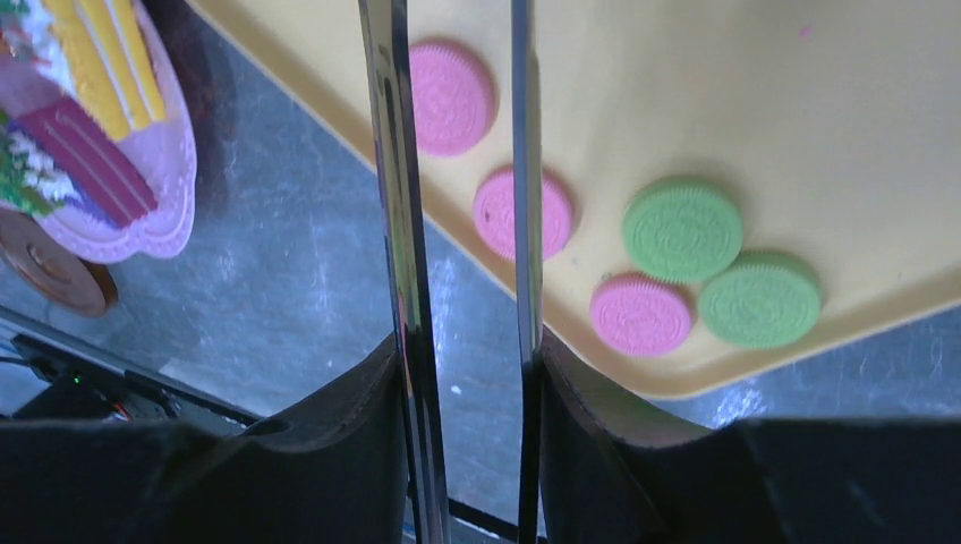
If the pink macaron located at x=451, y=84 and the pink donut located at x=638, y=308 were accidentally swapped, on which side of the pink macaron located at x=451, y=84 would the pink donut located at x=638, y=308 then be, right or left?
Left
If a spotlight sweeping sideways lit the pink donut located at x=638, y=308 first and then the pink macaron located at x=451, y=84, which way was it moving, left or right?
Left
